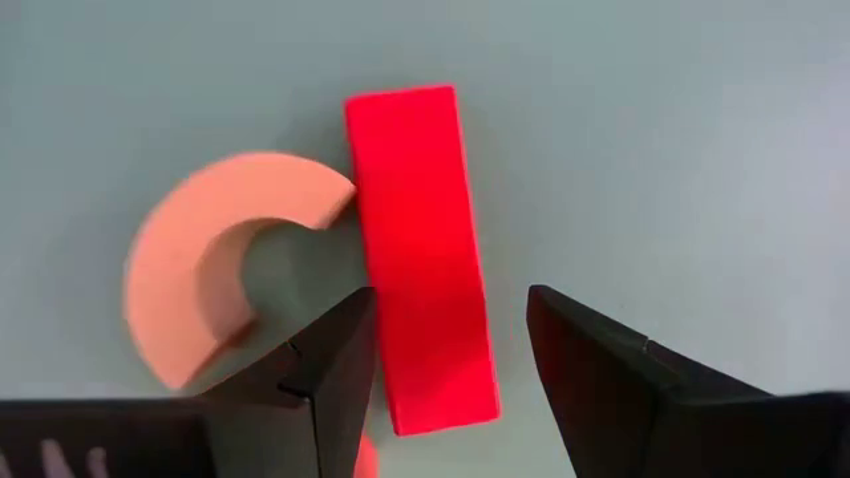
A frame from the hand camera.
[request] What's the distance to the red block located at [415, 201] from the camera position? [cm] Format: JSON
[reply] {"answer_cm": 10.3}
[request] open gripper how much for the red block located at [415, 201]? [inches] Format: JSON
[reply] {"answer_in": 1.0}
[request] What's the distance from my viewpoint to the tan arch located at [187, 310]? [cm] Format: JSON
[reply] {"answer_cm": 9.4}
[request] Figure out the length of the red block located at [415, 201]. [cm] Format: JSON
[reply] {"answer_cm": 8.3}
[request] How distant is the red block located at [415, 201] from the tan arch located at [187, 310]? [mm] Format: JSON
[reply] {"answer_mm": 56}
